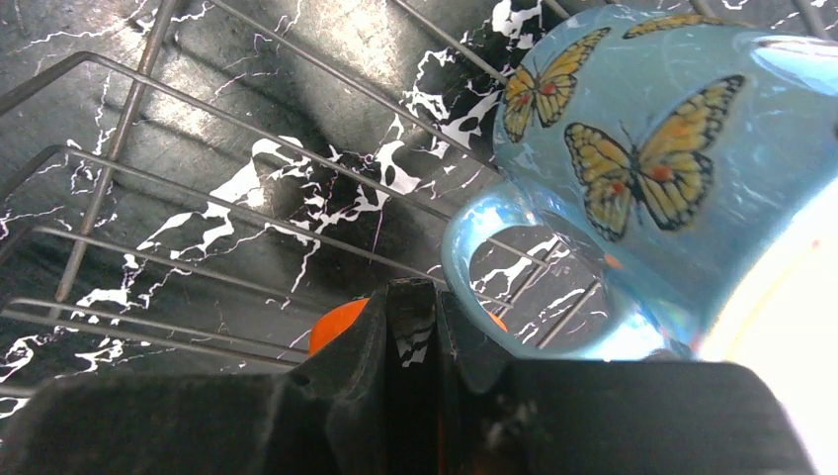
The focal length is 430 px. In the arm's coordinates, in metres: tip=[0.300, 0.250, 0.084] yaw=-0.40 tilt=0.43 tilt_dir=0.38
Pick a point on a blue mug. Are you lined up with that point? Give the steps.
Blue mug: at (664, 139)
Going straight down, the gripper lands at: (358, 207)
Gap right in the picture: about 0.055 m
Gap up in the picture: about 0.062 m
Picture right, in the arm's axes = (cos(yaw), sin(yaw)) = (cos(-0.40), sin(-0.40)) = (0.921, -0.389)
Picture up, in the arm's axes = (-sin(yaw), cos(yaw)) = (0.389, 0.921)
Move = gap right * picture right + gap up * picture up = 0.055 * (0.921, -0.389) + 0.062 * (0.389, 0.921) = (0.075, 0.036) m
Target = tip + move = (0.300, 0.250) + (0.075, 0.036) = (0.375, 0.286) m
Length of the move = sqrt(0.075^2 + 0.036^2) = 0.083 m
Lined up (within 0.02 m)? 0.083 >= 0.02, so no
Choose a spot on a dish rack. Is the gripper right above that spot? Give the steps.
Dish rack: at (33, 311)
Going straight down, the gripper lands at: (358, 207)
Gap right in the picture: about -0.142 m
Gap up in the picture: about -0.027 m
Picture right, in the arm's axes = (cos(yaw), sin(yaw)) = (cos(-0.40), sin(-0.40)) = (0.921, -0.389)
Picture up, in the arm's axes = (-sin(yaw), cos(yaw)) = (0.389, 0.921)
Move = gap right * picture right + gap up * picture up = -0.142 * (0.921, -0.389) + (-0.027) * (0.389, 0.921) = (-0.141, 0.030) m
Target = tip + move = (0.300, 0.250) + (-0.141, 0.030) = (0.159, 0.280) m
Length of the move = sqrt((-0.141)^2 + 0.030^2) = 0.144 m
Lined up (within 0.02 m)? 0.144 >= 0.02, so no
